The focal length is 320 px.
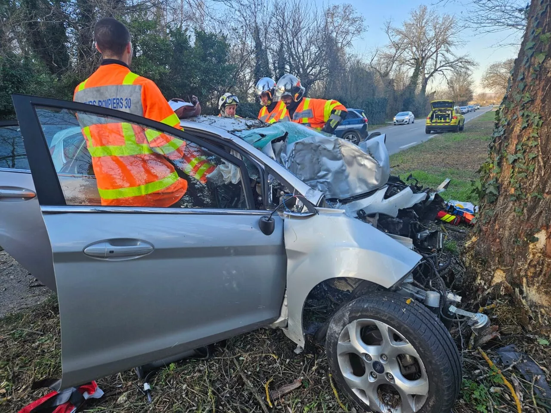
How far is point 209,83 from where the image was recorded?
460 inches

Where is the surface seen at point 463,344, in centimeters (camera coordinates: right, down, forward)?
(122, 90, 210)

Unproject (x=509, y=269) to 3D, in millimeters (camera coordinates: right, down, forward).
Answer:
(1633, 440, 2248)

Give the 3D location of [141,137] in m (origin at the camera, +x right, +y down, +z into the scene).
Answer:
(-0.77, -0.40, 1.84)

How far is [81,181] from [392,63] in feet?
132

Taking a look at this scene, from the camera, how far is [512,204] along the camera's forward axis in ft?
7.36

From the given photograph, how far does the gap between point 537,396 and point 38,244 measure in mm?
2974

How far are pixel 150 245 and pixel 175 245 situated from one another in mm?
120

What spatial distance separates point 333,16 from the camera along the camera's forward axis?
19719 millimetres

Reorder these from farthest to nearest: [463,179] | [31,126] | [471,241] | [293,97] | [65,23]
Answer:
[65,23]
[463,179]
[293,97]
[471,241]
[31,126]

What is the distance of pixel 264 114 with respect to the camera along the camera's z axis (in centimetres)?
576

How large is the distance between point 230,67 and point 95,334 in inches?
480

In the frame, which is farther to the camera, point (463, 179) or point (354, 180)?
point (463, 179)

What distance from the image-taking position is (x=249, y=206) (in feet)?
6.46

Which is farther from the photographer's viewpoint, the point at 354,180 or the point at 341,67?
the point at 341,67

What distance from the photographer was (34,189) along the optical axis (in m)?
2.11

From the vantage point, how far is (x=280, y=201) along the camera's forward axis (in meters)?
2.07

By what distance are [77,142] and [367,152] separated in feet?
7.68

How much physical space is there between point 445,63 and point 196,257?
166 ft

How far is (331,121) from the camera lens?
4.35 meters

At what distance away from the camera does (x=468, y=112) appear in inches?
2106

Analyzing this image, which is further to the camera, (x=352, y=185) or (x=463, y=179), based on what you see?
(x=463, y=179)

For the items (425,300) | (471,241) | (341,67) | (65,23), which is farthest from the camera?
(341,67)
